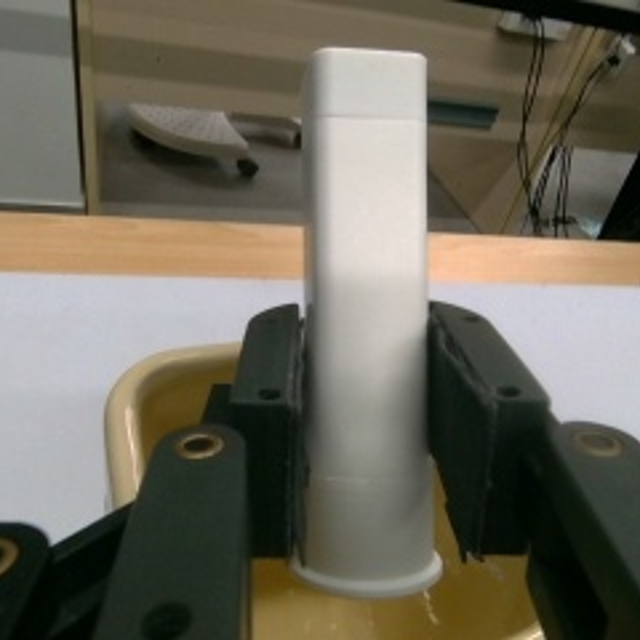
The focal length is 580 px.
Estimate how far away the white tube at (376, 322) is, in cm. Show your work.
Real span ≈ 1.9 cm
Opposite edges: (308, 322), (425, 322)
Span in pixels = 425 − 308 = 117 px
Distance from the camera = focal length × real span ÷ span in pixels = 580 × 1.9 ÷ 117 = 9.4 cm
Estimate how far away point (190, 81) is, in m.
1.25
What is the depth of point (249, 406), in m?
0.08
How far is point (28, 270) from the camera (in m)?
0.34
